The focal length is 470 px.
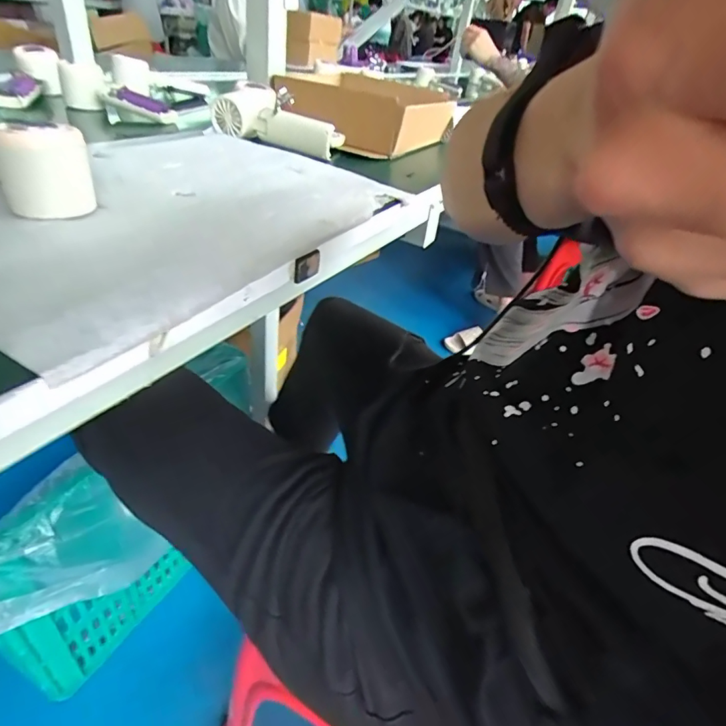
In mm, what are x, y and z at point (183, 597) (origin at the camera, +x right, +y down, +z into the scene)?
(-317, 413, 827)

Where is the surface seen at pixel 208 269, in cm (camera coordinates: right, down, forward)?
(-10.2, -6.2, 31.1)

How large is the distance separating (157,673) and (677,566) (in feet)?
2.864

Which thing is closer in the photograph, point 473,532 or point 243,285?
point 473,532

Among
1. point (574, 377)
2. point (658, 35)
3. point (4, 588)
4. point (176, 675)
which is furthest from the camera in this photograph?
point (658, 35)

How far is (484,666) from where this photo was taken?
0.784 ft

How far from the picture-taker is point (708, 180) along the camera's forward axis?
82 mm

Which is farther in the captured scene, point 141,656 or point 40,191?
point 141,656

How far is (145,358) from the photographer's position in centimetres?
26.7

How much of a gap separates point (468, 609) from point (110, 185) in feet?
1.402

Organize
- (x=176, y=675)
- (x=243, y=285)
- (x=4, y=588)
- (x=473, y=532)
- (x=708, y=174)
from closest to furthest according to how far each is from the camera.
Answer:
(x=708, y=174), (x=473, y=532), (x=243, y=285), (x=4, y=588), (x=176, y=675)

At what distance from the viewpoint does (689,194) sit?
0.085 meters

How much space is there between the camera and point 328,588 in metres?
0.317

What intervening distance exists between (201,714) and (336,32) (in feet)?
6.211

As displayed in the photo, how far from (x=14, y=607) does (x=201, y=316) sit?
0.497 meters

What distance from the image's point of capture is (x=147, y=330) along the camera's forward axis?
0.255 m

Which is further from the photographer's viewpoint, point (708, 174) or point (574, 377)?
point (574, 377)

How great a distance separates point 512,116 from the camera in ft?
0.673

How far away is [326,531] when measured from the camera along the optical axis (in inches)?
13.60

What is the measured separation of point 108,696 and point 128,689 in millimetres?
30

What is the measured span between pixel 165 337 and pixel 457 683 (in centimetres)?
25.6

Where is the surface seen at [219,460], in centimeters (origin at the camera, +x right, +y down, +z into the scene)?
(-13.7, 9.3, 44.9)

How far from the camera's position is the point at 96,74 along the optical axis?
0.686 meters
